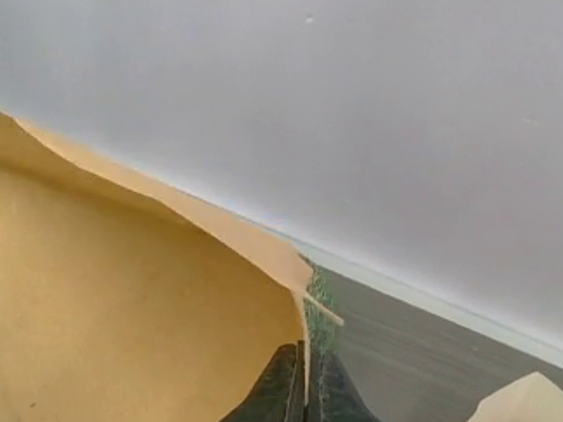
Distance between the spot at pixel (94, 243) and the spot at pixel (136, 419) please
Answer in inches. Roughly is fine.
2 in

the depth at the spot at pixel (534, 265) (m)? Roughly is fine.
0.62 m

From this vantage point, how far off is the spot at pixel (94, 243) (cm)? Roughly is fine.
17 cm

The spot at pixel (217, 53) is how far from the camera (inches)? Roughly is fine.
25 in

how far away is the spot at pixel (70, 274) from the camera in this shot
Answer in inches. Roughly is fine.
7 in

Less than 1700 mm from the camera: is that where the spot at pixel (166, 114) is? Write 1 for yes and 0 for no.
1

